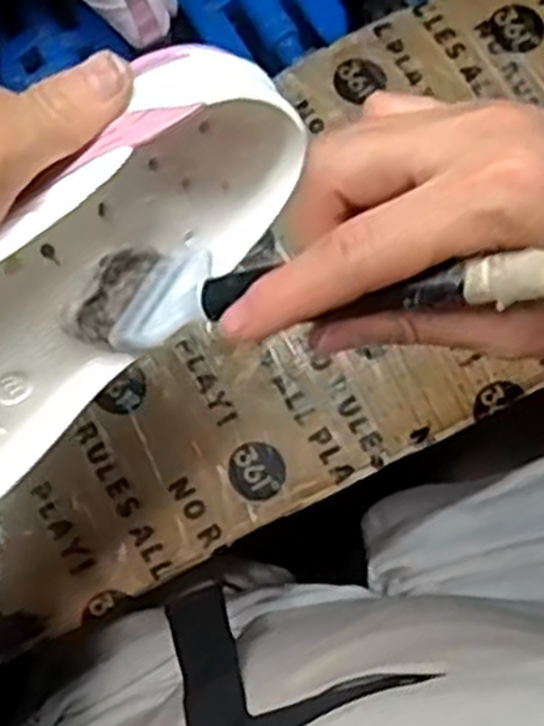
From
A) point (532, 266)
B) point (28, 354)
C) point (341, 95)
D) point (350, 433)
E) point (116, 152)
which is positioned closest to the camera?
point (532, 266)

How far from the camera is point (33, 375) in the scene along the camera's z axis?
0.331 metres

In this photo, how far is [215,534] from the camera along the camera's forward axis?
1.706 feet

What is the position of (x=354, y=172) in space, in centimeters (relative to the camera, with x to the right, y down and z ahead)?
(2.3, -5.5, 28.3)

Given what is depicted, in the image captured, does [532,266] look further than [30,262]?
No

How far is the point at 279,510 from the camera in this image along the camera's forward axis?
0.524m

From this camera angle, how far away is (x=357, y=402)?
54.9cm

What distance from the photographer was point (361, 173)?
28.3cm

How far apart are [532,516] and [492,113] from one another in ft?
1.345

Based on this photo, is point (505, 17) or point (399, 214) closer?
point (399, 214)

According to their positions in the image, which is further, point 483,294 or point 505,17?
point 505,17

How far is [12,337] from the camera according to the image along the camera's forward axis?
0.318 meters

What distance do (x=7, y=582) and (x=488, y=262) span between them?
0.347 meters

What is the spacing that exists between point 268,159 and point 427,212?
9.3 centimetres

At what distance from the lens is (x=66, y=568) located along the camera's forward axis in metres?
0.507

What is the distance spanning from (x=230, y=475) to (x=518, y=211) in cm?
29.7

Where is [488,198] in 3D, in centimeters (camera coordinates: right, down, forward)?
(5.7, -4.4, 26.4)

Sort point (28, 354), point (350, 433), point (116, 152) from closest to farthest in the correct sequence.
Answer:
1. point (116, 152)
2. point (28, 354)
3. point (350, 433)

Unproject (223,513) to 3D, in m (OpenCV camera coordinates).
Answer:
(-0.028, 0.086, 0.523)

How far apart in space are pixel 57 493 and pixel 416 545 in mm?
275

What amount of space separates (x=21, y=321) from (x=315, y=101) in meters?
0.334

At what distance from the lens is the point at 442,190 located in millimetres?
269

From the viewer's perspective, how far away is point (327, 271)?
27.4 centimetres
